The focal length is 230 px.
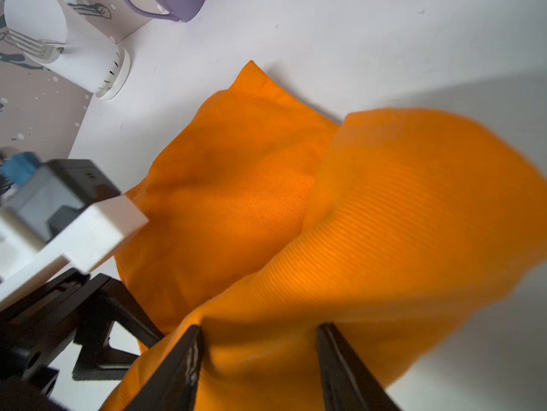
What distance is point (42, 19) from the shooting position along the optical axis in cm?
37.8

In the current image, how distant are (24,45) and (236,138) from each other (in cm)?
48.5

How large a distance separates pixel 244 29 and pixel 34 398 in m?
0.355

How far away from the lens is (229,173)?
21.3 centimetres

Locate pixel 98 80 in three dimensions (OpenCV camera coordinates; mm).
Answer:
(-348, -231, 430)

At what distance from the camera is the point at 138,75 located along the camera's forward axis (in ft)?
1.416

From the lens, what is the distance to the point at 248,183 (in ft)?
0.644

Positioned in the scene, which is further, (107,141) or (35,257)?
(107,141)

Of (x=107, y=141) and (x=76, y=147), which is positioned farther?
(x=76, y=147)

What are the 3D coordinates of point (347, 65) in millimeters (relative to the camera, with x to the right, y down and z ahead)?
(63, -112, 202)

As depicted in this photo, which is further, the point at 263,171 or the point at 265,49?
the point at 265,49

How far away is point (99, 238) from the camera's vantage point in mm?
98

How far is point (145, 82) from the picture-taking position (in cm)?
40.6

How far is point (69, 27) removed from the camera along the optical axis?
36.4cm

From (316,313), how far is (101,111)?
0.606 metres

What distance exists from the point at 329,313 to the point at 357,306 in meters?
0.010

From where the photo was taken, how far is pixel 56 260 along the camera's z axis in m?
0.100

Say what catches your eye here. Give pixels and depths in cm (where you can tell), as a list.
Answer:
- white table [356, 43]: 20.5 cm
- white utensil holder [72, 46]: 37.4 cm
- lilac mug [171, 9]
